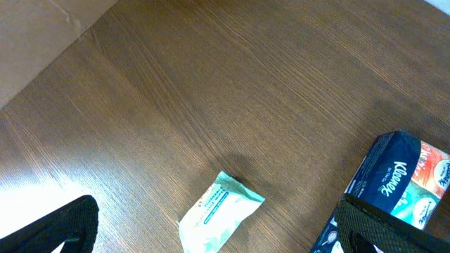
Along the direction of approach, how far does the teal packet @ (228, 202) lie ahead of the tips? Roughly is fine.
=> 15 cm
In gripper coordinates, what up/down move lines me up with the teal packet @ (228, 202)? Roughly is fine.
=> down by 14 cm
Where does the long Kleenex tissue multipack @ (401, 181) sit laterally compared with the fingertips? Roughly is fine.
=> right by 20 cm
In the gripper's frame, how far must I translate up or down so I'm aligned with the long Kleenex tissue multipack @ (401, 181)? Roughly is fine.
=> down by 10 cm
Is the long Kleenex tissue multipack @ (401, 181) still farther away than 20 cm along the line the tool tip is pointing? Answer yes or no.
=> no
